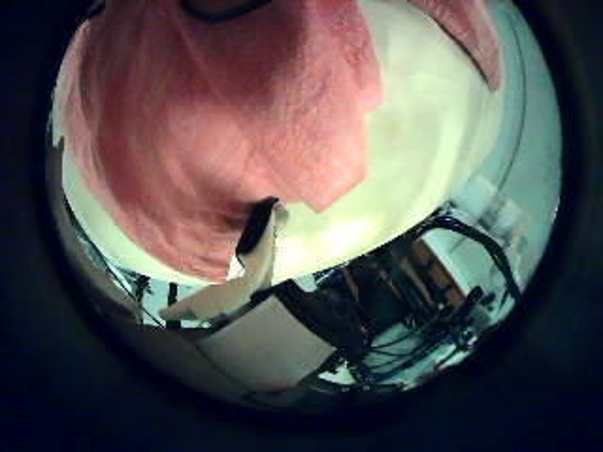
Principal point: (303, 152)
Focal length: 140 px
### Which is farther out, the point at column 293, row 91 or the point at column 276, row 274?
The point at column 276, row 274

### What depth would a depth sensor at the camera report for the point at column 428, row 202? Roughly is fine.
5 inches

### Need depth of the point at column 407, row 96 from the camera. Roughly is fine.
2 inches

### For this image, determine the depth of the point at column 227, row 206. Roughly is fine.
2 inches

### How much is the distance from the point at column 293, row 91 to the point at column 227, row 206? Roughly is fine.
2 inches

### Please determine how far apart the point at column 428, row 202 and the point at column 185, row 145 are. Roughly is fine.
8 inches

